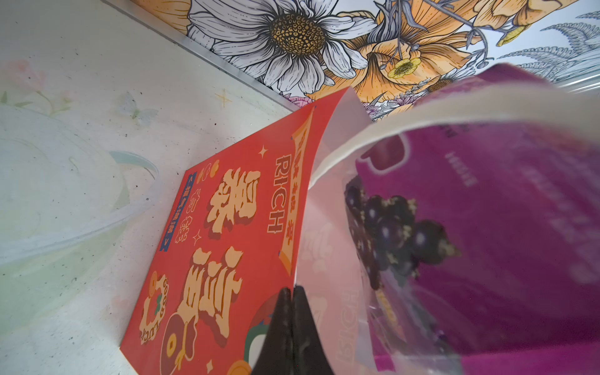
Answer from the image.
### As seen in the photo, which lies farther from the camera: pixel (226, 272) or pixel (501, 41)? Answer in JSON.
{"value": "pixel (501, 41)"}

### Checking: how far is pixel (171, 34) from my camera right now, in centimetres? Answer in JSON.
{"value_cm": 34.5}

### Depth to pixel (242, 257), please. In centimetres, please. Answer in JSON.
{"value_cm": 13.0}

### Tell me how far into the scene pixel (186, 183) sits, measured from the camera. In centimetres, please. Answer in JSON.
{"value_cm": 27.9}

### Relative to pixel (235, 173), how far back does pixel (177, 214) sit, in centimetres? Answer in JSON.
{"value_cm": 7.8}

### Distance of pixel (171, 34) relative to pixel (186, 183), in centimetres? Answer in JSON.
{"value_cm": 24.4}

